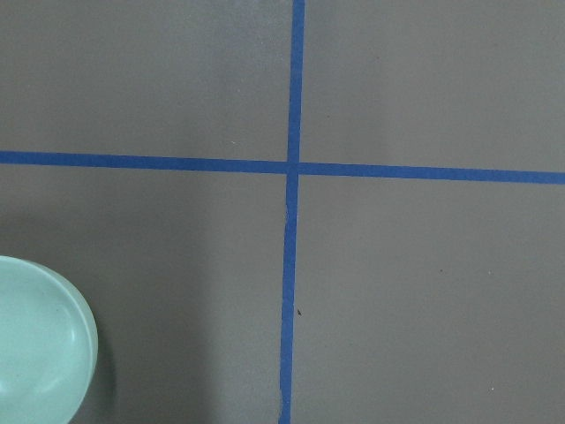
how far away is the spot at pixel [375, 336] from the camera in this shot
345 millimetres
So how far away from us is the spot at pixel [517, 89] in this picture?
352 millimetres
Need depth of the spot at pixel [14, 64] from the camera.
320 millimetres
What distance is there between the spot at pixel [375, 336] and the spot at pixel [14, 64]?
366 millimetres
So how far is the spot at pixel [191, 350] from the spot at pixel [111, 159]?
167 millimetres
